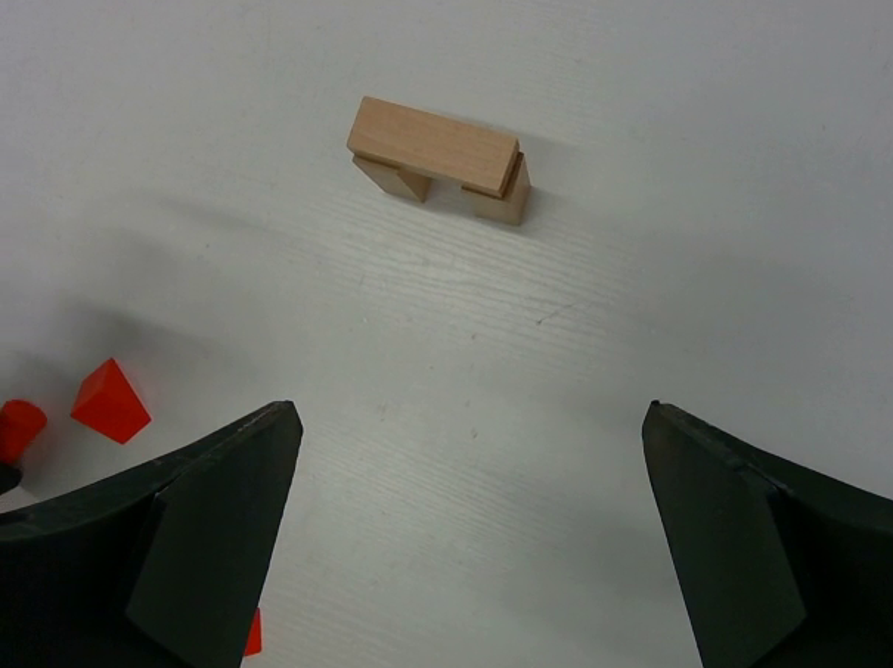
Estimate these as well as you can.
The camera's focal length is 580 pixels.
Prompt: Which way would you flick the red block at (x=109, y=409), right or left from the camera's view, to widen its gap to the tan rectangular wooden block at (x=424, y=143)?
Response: left

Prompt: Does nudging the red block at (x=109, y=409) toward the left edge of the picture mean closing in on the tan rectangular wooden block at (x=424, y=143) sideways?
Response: no

